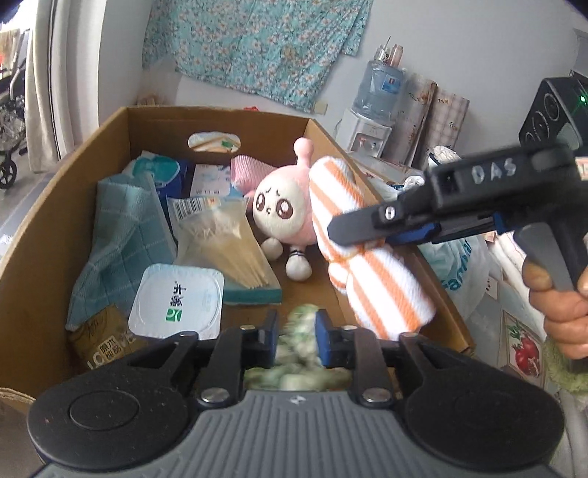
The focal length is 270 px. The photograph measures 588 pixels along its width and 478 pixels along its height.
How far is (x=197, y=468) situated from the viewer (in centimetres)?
3.7

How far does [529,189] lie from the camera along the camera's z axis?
7.8 cm

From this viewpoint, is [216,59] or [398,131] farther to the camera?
[398,131]

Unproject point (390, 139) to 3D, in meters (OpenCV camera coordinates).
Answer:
(0.687, -0.813, 1.837)

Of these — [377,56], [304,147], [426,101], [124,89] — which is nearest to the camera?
[304,147]

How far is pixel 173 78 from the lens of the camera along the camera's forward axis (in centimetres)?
146.1

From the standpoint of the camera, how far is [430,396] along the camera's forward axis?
2.18 inches

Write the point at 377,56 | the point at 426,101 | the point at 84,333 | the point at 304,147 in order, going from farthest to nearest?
1. the point at 426,101
2. the point at 377,56
3. the point at 304,147
4. the point at 84,333

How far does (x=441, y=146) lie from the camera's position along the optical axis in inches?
26.63

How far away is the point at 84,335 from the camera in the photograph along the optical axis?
15.4 centimetres

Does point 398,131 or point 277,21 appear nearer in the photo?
point 277,21

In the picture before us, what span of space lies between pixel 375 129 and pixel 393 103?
22.9 centimetres

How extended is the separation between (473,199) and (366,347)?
6.9 centimetres

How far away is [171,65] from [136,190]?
181.0 centimetres

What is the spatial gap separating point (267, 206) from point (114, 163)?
20.6 centimetres

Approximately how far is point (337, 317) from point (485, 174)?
20.5 centimetres

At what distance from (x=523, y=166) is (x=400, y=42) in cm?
202.7

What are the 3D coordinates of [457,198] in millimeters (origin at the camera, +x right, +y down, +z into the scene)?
(63, -20, 93)

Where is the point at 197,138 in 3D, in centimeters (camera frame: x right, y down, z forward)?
(-14.6, -16.4, 36.0)

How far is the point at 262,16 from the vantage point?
4.139ft

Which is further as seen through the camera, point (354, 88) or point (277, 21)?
point (354, 88)

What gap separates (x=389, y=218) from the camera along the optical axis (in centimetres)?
12.6

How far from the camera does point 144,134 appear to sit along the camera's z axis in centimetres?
32.6
